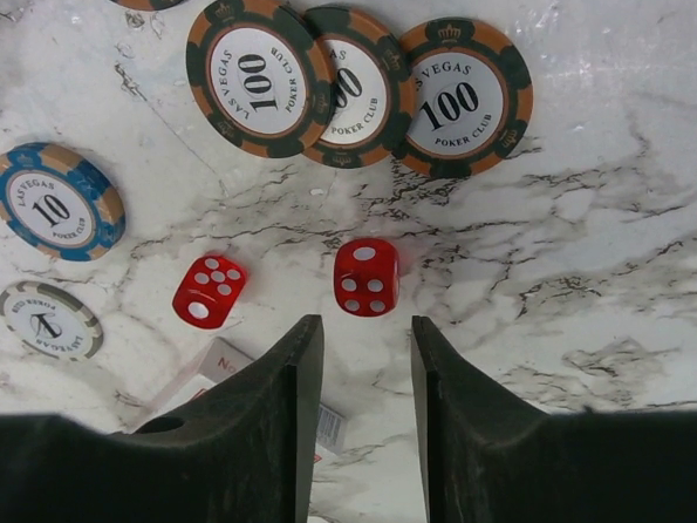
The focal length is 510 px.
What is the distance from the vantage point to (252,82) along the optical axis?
129 mm

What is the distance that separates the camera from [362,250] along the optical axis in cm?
15.2

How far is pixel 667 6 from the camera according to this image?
104 millimetres

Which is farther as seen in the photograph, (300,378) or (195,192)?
(195,192)

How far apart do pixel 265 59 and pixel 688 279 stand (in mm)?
133

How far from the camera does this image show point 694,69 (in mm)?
110

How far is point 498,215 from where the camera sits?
0.468 feet

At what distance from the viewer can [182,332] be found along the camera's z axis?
7.86 inches

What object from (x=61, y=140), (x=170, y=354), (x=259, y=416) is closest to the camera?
(x=259, y=416)

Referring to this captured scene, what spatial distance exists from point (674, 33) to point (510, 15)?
3.7cm

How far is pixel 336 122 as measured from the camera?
13.1 cm

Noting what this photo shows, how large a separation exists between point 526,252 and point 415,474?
0.427 feet

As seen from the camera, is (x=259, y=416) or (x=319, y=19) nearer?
(x=259, y=416)

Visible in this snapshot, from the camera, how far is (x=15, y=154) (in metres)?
0.155

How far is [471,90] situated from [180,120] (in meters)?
0.080

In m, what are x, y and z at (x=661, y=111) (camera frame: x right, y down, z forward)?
(0.076, -0.036, 0.117)

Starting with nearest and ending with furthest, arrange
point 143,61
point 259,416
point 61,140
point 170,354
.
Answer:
point 259,416 → point 143,61 → point 61,140 → point 170,354

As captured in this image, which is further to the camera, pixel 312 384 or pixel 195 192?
pixel 195 192

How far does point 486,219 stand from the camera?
0.473 ft

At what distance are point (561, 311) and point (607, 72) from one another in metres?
0.075

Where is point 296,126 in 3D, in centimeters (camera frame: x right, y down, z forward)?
(-1.3, -3.5, 13.2)

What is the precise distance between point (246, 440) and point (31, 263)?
16.4 centimetres

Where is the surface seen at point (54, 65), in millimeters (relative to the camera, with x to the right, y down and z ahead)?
(-79, -53, 143)
